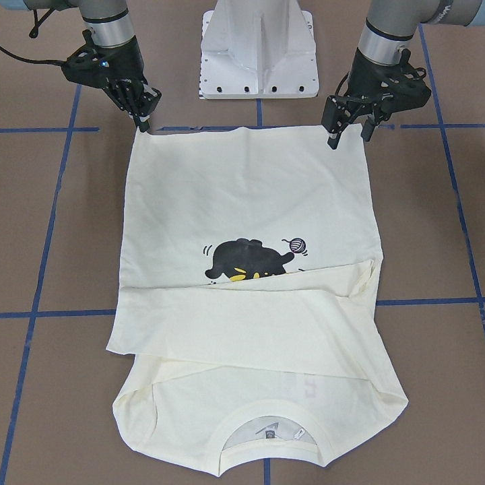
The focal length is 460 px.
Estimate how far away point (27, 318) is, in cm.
80.7
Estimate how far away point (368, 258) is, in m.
0.87
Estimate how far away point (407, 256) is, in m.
0.89
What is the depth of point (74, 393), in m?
0.76
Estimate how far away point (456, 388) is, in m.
0.79
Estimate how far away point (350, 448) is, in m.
0.74
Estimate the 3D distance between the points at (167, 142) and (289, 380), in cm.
54.4
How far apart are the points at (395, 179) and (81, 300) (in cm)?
64.4
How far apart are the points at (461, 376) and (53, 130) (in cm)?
93.0
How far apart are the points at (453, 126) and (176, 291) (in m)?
0.69
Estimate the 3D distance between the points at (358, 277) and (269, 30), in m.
0.54
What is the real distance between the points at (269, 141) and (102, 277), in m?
0.43
